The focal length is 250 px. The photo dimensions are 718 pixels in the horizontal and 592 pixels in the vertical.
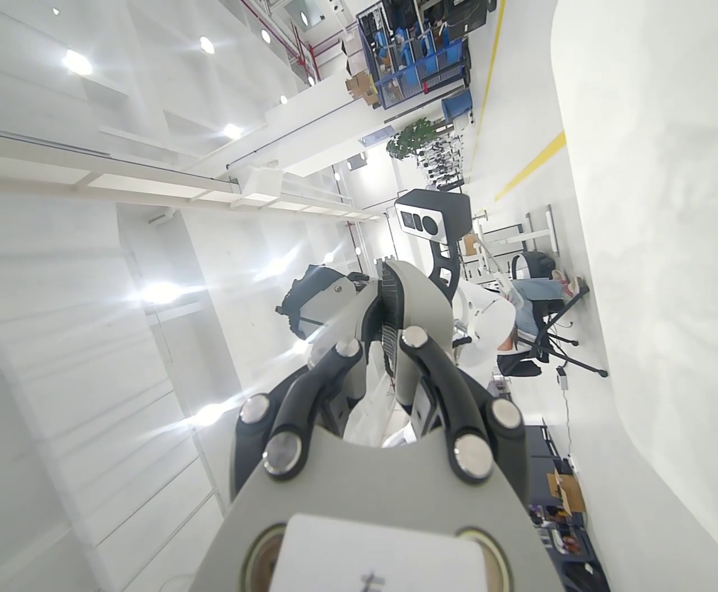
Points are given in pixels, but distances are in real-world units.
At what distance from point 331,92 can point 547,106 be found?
4.617 metres

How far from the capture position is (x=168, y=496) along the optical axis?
341.4 cm

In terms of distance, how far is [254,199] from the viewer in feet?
17.648

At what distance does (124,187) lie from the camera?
349.1 centimetres

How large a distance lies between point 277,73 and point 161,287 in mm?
5080

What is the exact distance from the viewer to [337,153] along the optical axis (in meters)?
5.655

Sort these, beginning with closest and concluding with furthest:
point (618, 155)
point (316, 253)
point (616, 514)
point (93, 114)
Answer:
point (618, 155) < point (616, 514) < point (93, 114) < point (316, 253)

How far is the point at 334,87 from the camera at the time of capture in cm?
505.0

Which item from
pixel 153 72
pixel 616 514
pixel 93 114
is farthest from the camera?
pixel 153 72

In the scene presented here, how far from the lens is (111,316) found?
3.358 meters

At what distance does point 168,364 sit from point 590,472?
561.4 centimetres

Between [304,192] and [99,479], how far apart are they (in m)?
5.939

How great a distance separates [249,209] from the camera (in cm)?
538.8

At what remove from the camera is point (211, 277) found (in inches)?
169.83

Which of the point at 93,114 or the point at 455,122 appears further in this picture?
the point at 455,122

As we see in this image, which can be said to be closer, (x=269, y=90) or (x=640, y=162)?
(x=640, y=162)

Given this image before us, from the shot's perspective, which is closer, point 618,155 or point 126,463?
point 618,155

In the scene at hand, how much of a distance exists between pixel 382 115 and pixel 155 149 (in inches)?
150.86

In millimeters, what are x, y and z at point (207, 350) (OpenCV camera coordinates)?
(-2896, 1221, 4160)

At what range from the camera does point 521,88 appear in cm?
235.6

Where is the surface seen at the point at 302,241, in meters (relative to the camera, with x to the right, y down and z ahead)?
(-1.957, -0.875, 6.220)

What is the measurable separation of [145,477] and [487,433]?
5251 mm

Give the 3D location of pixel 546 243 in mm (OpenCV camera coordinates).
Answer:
(1719, -353, 2586)
